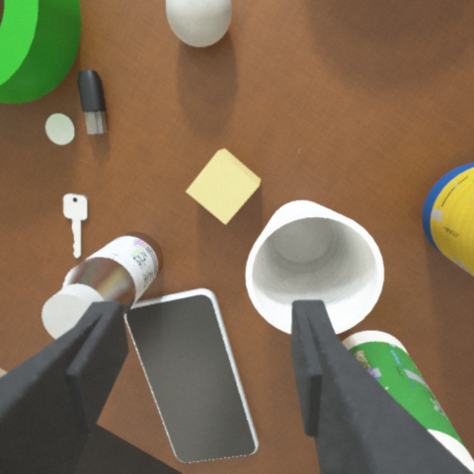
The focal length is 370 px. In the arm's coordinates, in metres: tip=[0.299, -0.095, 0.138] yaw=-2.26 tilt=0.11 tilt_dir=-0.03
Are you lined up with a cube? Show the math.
Cube: at (223, 186)
Where the gripper would land: (251, 197)
Gap right in the picture ≈ -0.016 m
Gap up in the picture ≈ 0.013 m
Picture right, in the arm's axes = (cos(yaw), sin(yaw)) = (cos(-2.26), sin(-2.26)) = (-0.636, -0.772)
Picture up, in the arm's axes = (-sin(yaw), cos(yaw)) = (0.772, -0.636)
Move = gap right * picture right + gap up * picture up = -0.016 * (-0.636, -0.772) + 0.013 * (0.772, -0.636) = (0.020, 0.004) m
Target = tip + move = (0.299, -0.095) + (0.020, 0.004) = (0.319, -0.091) m
Distance to move = sqrt(0.020^2 + 0.004^2) = 0.02040 m
Lined up (within 0.02 m)? 0.02040 >= 0.02, so no
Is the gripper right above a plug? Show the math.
Plug: at (92, 101)
Where the gripper would land: (251, 197)
Gap right in the picture ≈ -0.106 m
Gap up in the picture ≈ 0.068 m
Picture right, in the arm's axes = (cos(yaw), sin(yaw)) = (cos(-2.26), sin(-2.26)) = (-0.636, -0.772)
Picture up, in the arm's axes = (-sin(yaw), cos(yaw)) = (0.772, -0.636)
Move = gap right * picture right + gap up * picture up = -0.106 * (-0.636, -0.772) + 0.068 * (0.772, -0.636) = (0.120, 0.039) m
Target = tip + move = (0.299, -0.095) + (0.120, 0.039) = (0.419, -0.056) m
Distance to move = sqrt(0.120^2 + 0.039^2) = 0.126 m
Lined up (within 0.02 m)? 0.126 >= 0.02, so no
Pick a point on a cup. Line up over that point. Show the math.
Cup: at (314, 266)
Where the gripper would land: (251, 197)
Gap right in the picture ≈ 0.046 m
Gap up in the picture ≈ -0.048 m
Picture right, in the arm's axes = (cos(yaw), sin(yaw)) = (cos(-2.26), sin(-2.26)) = (-0.636, -0.772)
Picture up, in the arm's axes = (-sin(yaw), cos(yaw)) = (0.772, -0.636)
Move = gap right * picture right + gap up * picture up = 0.046 * (-0.636, -0.772) + (-0.048) * (0.772, -0.636) = (-0.066, -0.005) m
Target = tip + move = (0.299, -0.095) + (-0.066, -0.005) = (0.233, -0.100) m
Distance to move = sqrt((-0.066)^2 + (-0.005)^2) = 0.066 m
Lined up already (within 0.02 m)? 0.066 >= 0.02, so no
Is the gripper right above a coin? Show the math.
Coin: at (60, 128)
Where the gripper would land: (251, 197)
Gap right in the picture ≈ -0.139 m
Gap up in the picture ≈ 0.052 m
Picture right, in the arm's axes = (cos(yaw), sin(yaw)) = (cos(-2.26), sin(-2.26)) = (-0.636, -0.772)
Picture up, in the arm's axes = (-sin(yaw), cos(yaw)) = (0.772, -0.636)
Move = gap right * picture right + gap up * picture up = -0.139 * (-0.636, -0.772) + 0.052 * (0.772, -0.636) = (0.129, 0.074) m
Target = tip + move = (0.299, -0.095) + (0.129, 0.074) = (0.428, -0.021) m
Distance to move = sqrt(0.129^2 + 0.074^2) = 0.149 m
Lined up (within 0.02 m)? 0.149 >= 0.02, so no
